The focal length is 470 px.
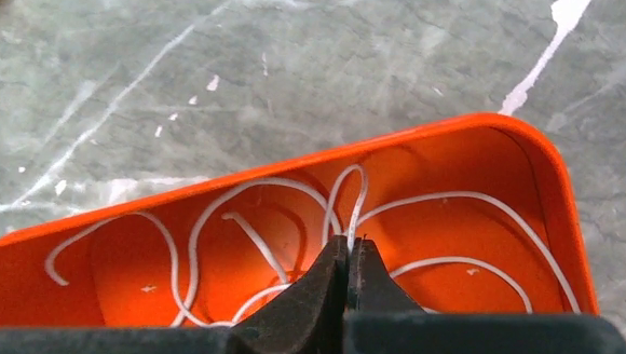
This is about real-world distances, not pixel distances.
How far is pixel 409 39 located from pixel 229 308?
12.6cm

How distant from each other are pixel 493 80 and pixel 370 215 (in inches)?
2.62

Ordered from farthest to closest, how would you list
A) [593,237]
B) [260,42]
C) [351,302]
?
1. [260,42]
2. [593,237]
3. [351,302]

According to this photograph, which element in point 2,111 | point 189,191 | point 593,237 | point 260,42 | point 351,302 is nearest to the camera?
point 351,302

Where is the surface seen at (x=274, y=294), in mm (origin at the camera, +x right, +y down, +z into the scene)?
(-15, 46, 187)

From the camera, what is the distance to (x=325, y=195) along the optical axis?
0.179 m

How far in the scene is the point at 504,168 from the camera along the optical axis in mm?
161

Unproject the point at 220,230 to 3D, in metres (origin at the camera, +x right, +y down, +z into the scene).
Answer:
(-0.036, 0.021, 0.191)

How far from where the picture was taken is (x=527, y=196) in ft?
0.524

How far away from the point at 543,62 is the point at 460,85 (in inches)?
1.18

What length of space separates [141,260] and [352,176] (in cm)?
9.5

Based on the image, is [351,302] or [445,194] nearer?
[351,302]

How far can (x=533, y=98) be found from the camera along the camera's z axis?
0.522ft

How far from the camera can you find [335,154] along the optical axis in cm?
12.3

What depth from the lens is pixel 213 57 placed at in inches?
7.53

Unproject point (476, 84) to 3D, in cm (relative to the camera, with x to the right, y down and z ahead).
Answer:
(5.9, -3.3, 16.4)

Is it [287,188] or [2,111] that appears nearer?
[287,188]

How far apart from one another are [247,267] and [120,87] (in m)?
0.090

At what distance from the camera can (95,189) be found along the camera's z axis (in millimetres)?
209

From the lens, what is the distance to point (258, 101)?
187 mm

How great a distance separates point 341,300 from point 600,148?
0.120 meters

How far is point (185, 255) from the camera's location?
0.642 feet

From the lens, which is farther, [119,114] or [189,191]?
[119,114]
